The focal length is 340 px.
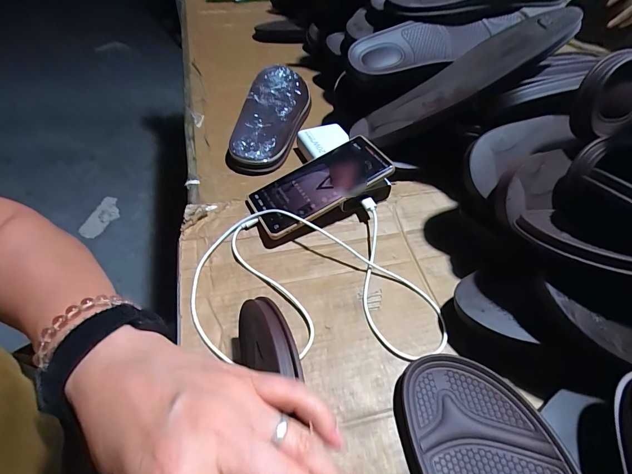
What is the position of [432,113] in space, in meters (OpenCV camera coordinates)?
(0.138, -0.146, 0.407)

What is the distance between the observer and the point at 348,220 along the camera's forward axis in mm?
418

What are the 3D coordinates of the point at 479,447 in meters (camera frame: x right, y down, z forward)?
(0.121, 0.156, 0.256)

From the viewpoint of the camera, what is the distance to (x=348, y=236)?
40.9 cm

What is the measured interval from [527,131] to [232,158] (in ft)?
1.132

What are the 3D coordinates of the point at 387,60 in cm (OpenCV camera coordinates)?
(9.6, -23.6, 46.2)

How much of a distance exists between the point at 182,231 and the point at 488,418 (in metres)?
0.342

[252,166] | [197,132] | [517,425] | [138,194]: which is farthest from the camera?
[138,194]

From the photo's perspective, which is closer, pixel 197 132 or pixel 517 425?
pixel 517 425

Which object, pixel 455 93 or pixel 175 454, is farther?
pixel 455 93

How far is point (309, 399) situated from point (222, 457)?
0.052 metres

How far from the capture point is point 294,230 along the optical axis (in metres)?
0.383

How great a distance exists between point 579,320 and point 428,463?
0.156 m

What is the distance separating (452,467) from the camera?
0.251 metres

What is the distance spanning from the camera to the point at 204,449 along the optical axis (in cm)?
14.4

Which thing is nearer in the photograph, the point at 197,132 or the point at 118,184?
the point at 197,132

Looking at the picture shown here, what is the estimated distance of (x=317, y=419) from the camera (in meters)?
0.180

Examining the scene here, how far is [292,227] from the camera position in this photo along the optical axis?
37.9 cm

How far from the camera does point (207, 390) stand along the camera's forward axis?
0.168 m

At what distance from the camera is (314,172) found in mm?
417

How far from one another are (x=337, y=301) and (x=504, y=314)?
0.152 m

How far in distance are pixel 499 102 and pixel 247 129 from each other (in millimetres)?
319

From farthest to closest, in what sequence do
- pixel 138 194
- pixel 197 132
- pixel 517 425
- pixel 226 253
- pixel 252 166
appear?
pixel 138 194 → pixel 197 132 → pixel 252 166 → pixel 226 253 → pixel 517 425
